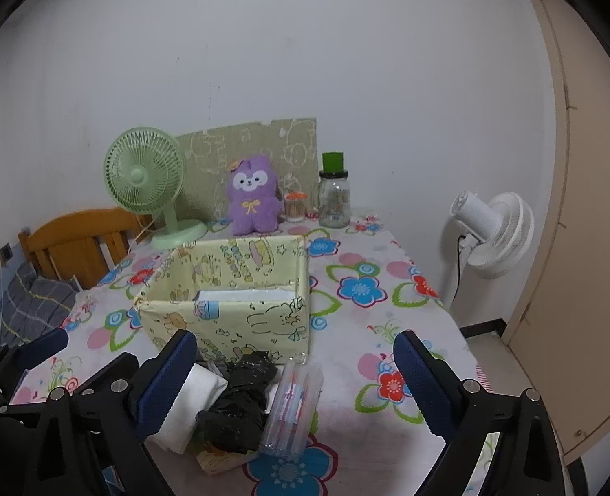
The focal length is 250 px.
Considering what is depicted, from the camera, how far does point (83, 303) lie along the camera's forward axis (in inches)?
14.72

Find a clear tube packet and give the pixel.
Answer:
(292, 407)

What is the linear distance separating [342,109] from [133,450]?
0.753 metres

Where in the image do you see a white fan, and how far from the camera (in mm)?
[496, 236], 571 mm

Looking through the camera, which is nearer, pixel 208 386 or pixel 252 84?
pixel 208 386

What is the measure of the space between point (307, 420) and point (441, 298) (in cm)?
94.1

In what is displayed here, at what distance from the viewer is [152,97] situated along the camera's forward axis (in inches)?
21.99

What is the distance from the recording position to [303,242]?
1.116 feet

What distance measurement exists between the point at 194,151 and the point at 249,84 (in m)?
0.255

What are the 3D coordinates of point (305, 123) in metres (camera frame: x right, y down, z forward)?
(0.003, -0.349, 0.643)

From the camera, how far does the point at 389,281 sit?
0.409 m

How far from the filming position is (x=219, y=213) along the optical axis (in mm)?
743

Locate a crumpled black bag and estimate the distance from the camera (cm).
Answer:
(238, 407), 16.6 cm

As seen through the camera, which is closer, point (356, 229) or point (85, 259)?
point (356, 229)

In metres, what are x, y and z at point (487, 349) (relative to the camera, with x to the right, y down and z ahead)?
(0.990, 0.523, 0.998)

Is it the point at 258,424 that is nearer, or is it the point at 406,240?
the point at 258,424

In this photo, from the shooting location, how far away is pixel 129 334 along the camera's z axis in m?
0.308

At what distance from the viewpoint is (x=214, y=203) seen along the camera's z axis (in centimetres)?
72.9

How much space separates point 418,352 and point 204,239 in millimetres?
626

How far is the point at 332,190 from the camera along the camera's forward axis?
59.0cm
